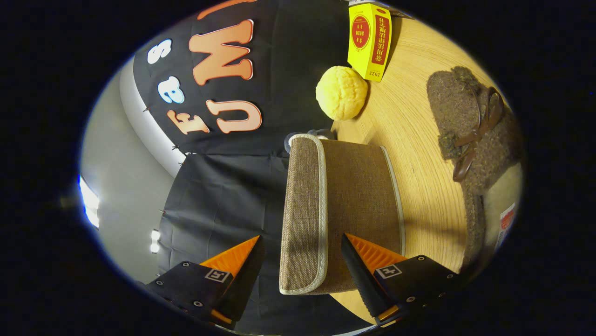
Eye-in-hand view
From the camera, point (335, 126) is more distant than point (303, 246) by 46 centimeters.
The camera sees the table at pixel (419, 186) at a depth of 16 centimeters.
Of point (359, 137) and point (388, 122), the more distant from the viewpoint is point (359, 137).
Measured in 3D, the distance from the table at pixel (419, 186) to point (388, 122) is 15 centimeters.
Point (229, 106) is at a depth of 66 centimeters.
